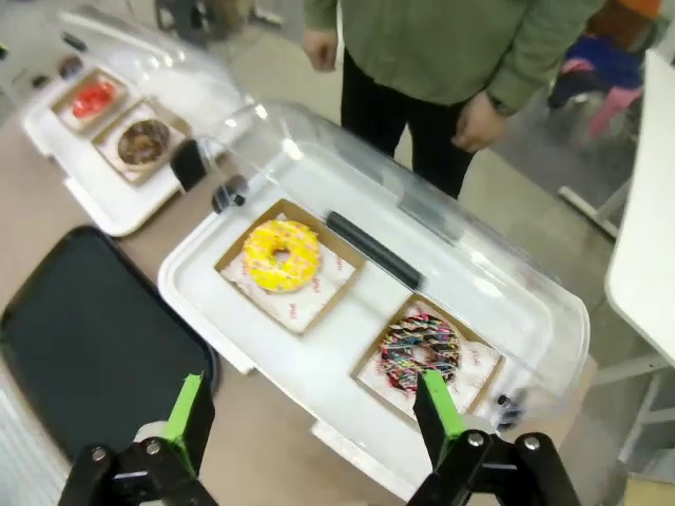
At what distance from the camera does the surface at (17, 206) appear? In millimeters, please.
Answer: approximately 517mm
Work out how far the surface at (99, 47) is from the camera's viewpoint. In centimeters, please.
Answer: approximately 40.1cm
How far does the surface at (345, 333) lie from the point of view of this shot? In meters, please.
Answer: approximately 0.455m
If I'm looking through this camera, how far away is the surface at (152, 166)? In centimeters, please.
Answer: approximately 51.7cm
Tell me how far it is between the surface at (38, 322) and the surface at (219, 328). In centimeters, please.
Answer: approximately 30.4cm
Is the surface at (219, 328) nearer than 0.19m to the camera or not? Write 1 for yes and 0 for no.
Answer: 0
